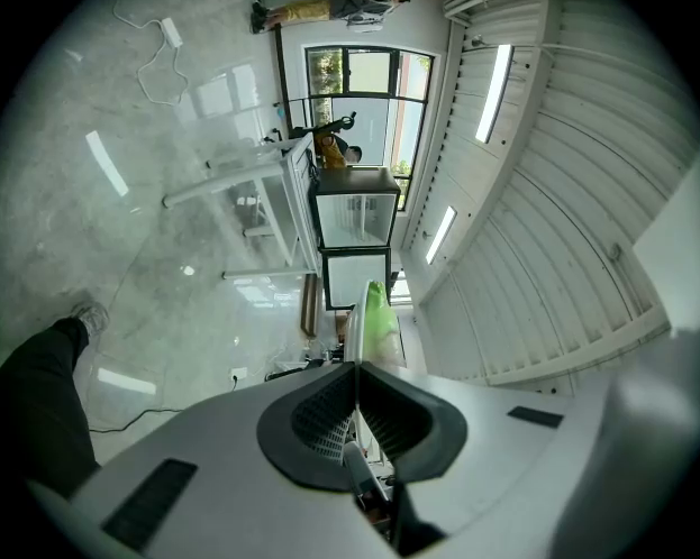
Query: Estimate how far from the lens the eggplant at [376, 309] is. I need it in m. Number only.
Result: 0.129
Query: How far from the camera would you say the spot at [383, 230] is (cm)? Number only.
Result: 113.1
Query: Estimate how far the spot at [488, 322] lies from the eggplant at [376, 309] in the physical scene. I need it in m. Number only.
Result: 2.813
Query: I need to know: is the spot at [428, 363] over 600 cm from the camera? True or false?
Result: false
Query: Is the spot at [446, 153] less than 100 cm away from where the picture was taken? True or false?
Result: false
